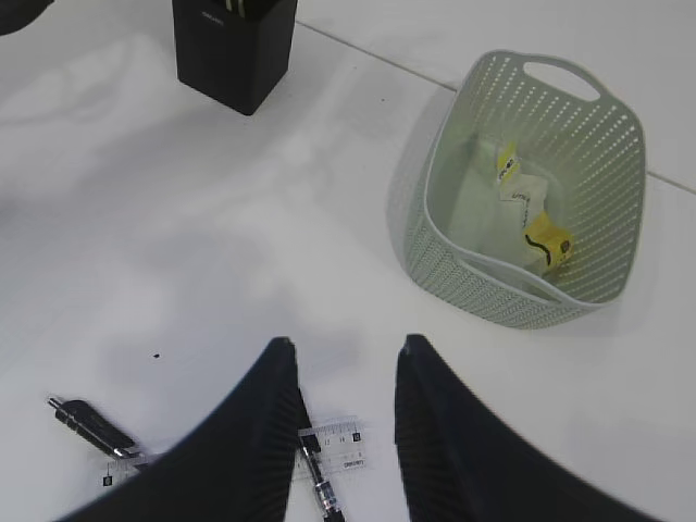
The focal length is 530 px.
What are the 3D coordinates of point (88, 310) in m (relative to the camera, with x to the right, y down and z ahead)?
(-0.177, 0.048, 0.364)

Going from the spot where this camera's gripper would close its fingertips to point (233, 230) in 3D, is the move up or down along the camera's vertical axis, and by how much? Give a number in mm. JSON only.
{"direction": "up", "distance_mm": 33}

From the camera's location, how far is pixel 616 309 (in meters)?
0.452

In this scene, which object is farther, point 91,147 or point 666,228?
point 666,228

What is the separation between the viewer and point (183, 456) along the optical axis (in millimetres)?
73

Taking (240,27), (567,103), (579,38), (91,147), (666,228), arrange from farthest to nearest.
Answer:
1. (579,38)
2. (666,228)
3. (567,103)
4. (91,147)
5. (240,27)

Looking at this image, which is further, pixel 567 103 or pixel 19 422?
pixel 567 103

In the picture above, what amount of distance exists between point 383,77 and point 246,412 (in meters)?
0.485

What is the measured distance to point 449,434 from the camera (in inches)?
3.09

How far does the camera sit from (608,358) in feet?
1.403

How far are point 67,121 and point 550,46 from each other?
0.497 m

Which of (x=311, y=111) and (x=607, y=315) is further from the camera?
(x=311, y=111)

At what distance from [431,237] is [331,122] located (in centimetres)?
18.6

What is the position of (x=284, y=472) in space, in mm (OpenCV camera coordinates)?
(-12, 42, 96)

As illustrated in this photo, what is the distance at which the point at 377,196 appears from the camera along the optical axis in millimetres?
459

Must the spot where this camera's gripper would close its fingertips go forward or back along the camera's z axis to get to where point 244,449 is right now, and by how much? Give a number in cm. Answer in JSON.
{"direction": "back", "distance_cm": 4.6}

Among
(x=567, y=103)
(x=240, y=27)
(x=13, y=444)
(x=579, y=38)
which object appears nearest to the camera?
(x=13, y=444)

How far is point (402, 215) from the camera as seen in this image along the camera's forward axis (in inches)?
17.90

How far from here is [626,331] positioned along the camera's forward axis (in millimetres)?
443

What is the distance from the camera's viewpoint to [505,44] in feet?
1.931

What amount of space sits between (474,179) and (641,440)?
24.4 cm

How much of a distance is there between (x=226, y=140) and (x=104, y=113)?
100 mm

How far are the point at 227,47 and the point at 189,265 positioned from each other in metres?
0.170

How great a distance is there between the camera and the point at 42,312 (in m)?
0.357

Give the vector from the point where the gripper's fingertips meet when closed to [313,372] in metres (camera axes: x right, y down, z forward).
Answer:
(-0.024, 0.067, 0.253)

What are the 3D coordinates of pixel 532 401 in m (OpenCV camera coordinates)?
(0.135, 0.120, 0.397)

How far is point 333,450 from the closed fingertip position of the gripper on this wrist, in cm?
24.9
